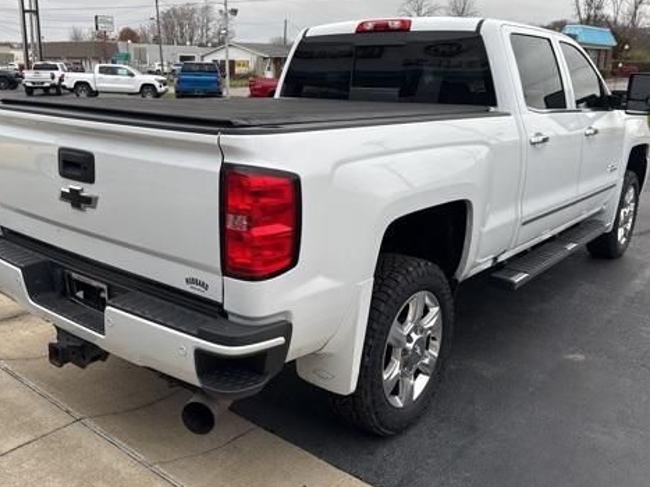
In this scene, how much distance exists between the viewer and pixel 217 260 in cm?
233

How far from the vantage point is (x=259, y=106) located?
353 centimetres

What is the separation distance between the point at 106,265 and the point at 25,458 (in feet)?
3.07

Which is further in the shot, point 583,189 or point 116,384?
point 583,189

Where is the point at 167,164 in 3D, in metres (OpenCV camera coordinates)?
(-0.58, -0.29, 2.39)

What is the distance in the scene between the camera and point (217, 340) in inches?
88.4

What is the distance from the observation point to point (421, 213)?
3.23 m

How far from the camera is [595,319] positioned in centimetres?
483

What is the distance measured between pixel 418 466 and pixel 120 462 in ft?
4.29

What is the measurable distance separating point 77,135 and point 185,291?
2.85 feet

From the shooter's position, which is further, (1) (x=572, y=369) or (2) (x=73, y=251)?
(1) (x=572, y=369)

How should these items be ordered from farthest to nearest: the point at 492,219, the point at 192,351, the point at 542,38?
the point at 542,38
the point at 492,219
the point at 192,351

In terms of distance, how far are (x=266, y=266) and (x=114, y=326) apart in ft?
2.25

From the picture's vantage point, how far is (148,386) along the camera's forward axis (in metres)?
3.58

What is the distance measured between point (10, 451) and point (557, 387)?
2821 millimetres

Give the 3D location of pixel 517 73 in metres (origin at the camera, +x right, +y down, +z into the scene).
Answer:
(1.13, -1.01, 3.94)

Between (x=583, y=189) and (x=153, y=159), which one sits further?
(x=583, y=189)

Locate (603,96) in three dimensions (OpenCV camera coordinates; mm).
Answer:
(2131, -1130, 5184)

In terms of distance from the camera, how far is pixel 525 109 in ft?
12.8

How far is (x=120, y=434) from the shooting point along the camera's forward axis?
122 inches

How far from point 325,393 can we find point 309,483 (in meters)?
0.70

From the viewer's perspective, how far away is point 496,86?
3.85 meters

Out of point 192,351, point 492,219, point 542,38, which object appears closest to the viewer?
point 192,351
